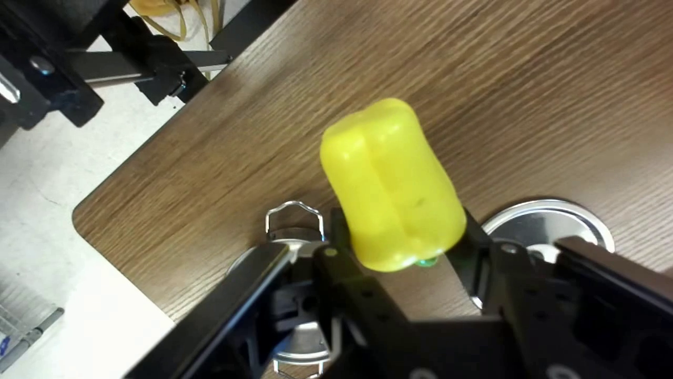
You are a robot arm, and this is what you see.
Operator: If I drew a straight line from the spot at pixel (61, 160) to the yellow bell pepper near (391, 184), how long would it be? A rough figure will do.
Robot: About 1238 millimetres.
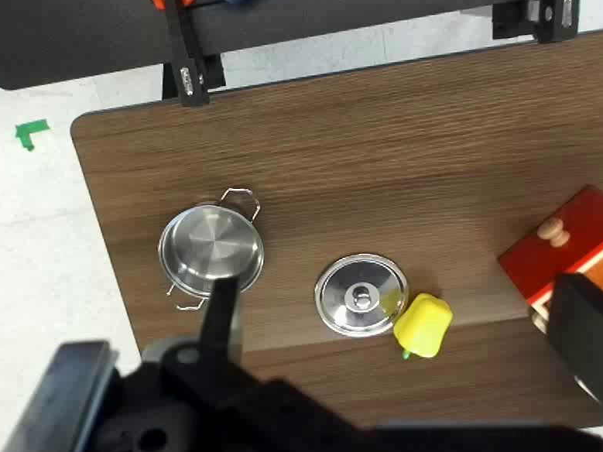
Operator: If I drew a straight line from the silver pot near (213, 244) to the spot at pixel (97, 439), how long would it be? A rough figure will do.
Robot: About 479 millimetres.
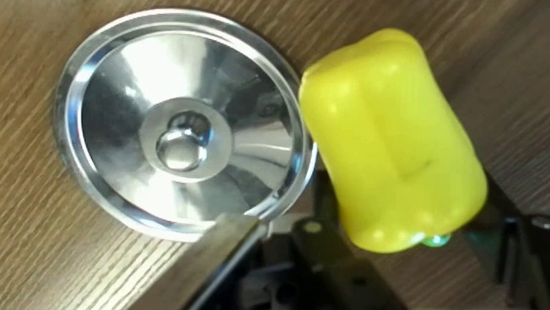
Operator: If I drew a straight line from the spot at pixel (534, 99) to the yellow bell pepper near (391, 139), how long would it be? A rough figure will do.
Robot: About 73 millimetres.
